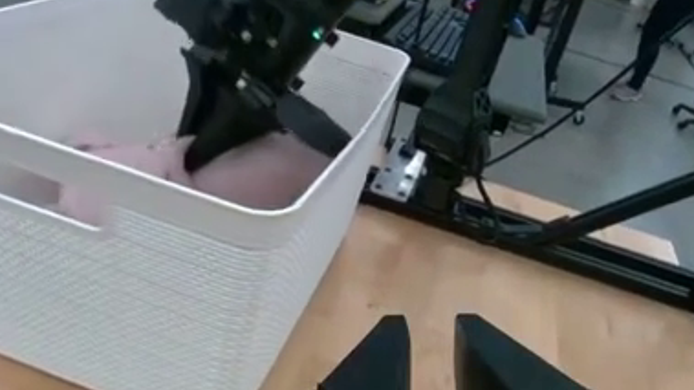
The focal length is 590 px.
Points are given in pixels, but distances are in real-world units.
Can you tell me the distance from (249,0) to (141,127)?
36.8cm

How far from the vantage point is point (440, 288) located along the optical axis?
65.4cm

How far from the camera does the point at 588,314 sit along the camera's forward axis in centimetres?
66.8

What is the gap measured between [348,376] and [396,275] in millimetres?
586

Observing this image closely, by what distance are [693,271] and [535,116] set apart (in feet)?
1.291

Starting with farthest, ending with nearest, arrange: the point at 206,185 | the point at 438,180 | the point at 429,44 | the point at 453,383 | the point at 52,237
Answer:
1. the point at 429,44
2. the point at 438,180
3. the point at 453,383
4. the point at 206,185
5. the point at 52,237

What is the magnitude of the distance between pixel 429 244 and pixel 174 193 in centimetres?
45.3

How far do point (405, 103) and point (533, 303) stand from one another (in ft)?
1.671

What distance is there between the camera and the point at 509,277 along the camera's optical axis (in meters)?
0.701

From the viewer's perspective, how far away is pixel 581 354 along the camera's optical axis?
0.603 metres

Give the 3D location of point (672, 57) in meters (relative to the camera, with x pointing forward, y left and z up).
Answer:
(5.333, -2.973, 1.252)

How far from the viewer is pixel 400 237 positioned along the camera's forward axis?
726 mm

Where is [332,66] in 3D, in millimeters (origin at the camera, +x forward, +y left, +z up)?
(646, 15, 137)

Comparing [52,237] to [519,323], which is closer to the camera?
[52,237]

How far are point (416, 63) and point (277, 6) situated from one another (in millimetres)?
724

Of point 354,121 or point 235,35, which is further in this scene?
point 354,121

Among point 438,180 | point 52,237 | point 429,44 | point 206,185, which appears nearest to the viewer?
point 52,237

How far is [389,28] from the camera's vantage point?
1.126 m

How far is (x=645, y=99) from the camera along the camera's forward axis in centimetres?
485.9

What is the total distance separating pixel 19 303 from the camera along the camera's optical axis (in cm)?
41.8

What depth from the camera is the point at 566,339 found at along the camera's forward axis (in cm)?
61.9

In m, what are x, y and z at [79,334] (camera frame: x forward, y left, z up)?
(0.414, 0.186, -0.097)
